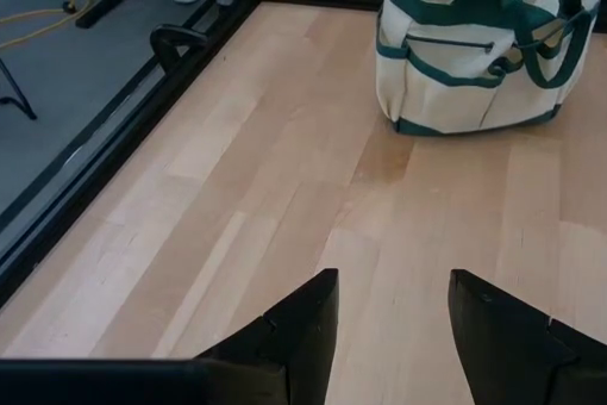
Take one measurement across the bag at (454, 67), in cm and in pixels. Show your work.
Actual size ≈ 17.6 cm
Edges: (376, 67), (581, 67)
Size in pixels = 581 − 376 = 205 px
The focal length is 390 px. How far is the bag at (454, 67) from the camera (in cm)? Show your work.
Distance from the camera = focal length × actual size ÷ size in pixels = 390 × 17.6 ÷ 205 = 33.5 cm
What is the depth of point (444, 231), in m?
0.331
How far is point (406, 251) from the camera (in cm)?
32.2
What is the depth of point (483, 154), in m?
0.378
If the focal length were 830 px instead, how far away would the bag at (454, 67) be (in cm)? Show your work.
Distance from the camera = focal length × actual size ÷ size in pixels = 830 × 17.6 ÷ 205 = 71.3 cm
